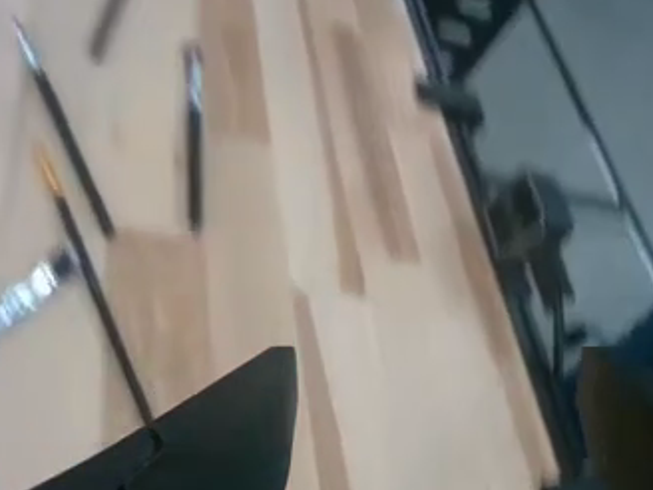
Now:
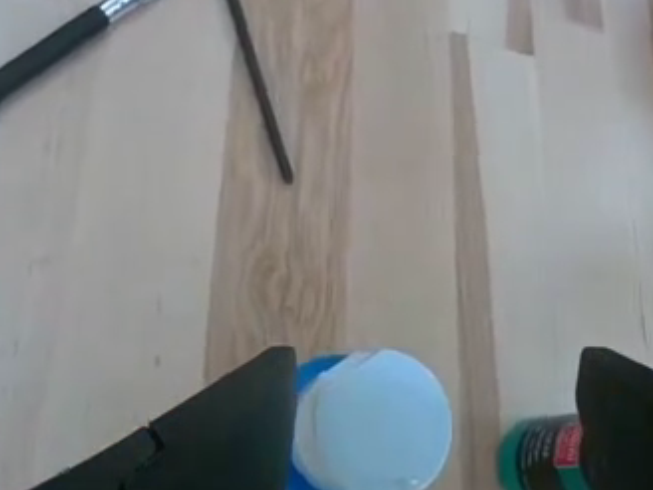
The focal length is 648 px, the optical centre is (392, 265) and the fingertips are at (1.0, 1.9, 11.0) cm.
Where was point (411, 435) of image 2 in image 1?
out of view
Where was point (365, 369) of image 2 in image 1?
out of view
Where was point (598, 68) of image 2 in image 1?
[421, 292]
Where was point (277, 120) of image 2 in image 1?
[149, 404]
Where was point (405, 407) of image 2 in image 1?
out of view
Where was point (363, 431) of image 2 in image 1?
out of view
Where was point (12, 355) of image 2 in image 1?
out of view
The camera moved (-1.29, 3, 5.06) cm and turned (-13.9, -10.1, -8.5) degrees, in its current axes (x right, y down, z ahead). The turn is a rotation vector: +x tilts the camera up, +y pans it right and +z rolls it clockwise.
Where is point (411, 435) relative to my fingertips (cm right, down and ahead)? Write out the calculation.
Match in image 1: out of view, so can't triangulate
Depth ≈ 12.1 cm
Right of the camera = (x - centre x) * depth / focal length = (411 - 392) * 12.1 / 648 = 0.4 cm
Down from the camera = (y - centre y) * depth / focal length = (435 - 265) * 12.1 / 648 = 3.2 cm
From the fingertips = (right, down, depth) - fingertips = (0.4, 3.2, 12.1) - (1.0, 1.9, 11.0) = (-0.6, 1.3, 1.1) cm
Would the fingertips close on that exact spot? maybe
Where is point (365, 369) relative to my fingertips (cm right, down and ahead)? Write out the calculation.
Match in image 1: out of view, so can't triangulate
Depth ≈ 12.3 cm
Right of the camera = (x - centre x) * depth / focal length = (365 - 392) * 12.3 / 648 = -0.5 cm
Down from the camera = (y - centre y) * depth / focal length = (369 - 265) * 12.3 / 648 = 2.0 cm
From the fingertips = (right, down, depth) - fingertips = (-0.5, 2.0, 12.3) - (1.0, 1.9, 11.0) = (-1.5, 0.1, 1.3) cm
Would the fingertips close on that exact spot? maybe
